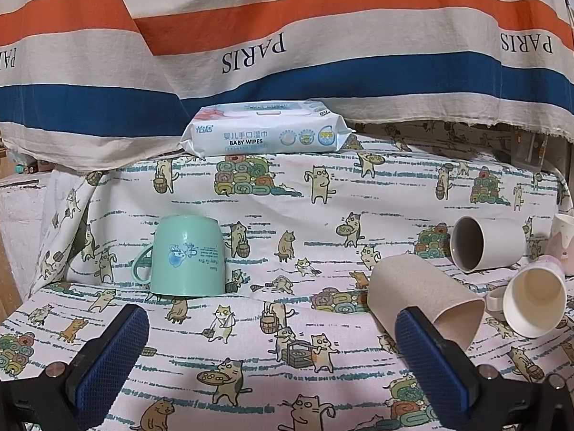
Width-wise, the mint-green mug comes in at 3.4 in.
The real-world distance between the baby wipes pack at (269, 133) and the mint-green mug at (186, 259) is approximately 7.0 in.
